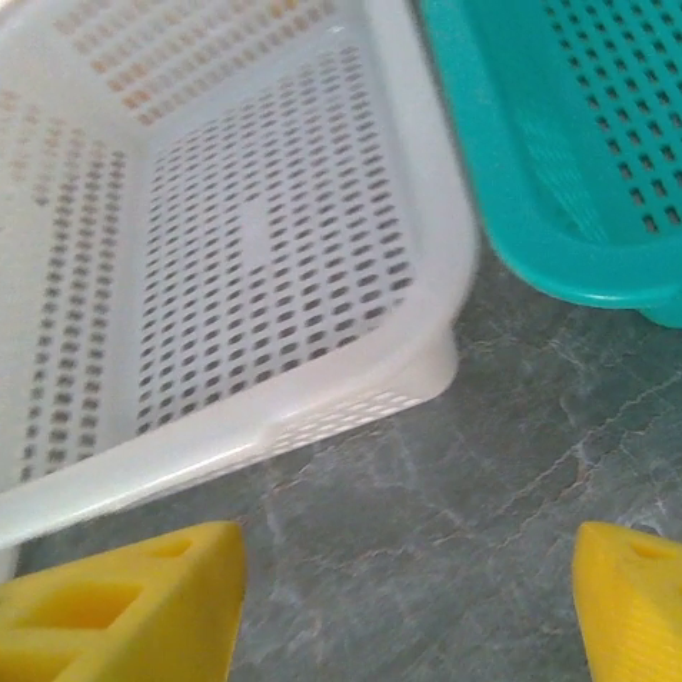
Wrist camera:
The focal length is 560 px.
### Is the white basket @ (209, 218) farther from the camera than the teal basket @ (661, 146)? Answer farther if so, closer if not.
Farther

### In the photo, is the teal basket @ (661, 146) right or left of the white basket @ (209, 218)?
Right

